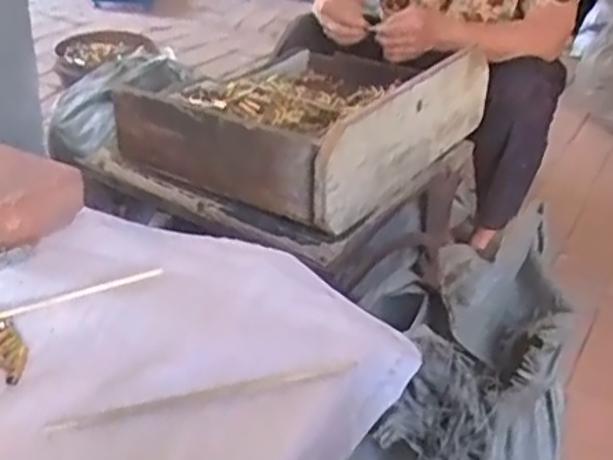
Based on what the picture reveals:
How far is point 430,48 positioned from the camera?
1.306 metres

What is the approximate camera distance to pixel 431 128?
3.807 feet

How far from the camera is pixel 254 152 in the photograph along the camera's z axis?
3.310 feet

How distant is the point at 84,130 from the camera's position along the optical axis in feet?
5.322

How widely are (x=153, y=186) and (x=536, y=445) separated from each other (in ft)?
1.969

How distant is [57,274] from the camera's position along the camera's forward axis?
64.1 centimetres

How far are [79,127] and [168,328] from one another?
3.738ft

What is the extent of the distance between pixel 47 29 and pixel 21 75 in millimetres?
1936

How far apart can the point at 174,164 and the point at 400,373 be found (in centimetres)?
62.3

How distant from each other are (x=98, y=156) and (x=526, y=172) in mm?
776

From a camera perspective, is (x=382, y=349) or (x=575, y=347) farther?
(x=575, y=347)

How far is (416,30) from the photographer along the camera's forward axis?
1.293 m

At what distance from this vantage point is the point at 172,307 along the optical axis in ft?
1.950

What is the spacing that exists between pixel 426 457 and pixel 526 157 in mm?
780

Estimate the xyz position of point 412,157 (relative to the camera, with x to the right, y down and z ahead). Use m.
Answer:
(0.149, -0.102, 1.097)

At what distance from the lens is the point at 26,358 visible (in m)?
0.565

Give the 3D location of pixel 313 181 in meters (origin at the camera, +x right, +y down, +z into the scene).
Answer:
(0.008, -0.059, 0.938)

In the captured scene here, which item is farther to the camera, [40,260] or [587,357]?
[587,357]

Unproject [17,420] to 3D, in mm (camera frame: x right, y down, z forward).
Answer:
(-197, 130, 522)

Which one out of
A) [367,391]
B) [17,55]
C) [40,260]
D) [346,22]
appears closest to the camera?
[367,391]

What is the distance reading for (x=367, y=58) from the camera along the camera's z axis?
133.9 centimetres

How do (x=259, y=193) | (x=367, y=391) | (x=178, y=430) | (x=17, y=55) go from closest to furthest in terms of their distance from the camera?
1. (x=178, y=430)
2. (x=367, y=391)
3. (x=17, y=55)
4. (x=259, y=193)

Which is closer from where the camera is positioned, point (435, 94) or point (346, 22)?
point (435, 94)
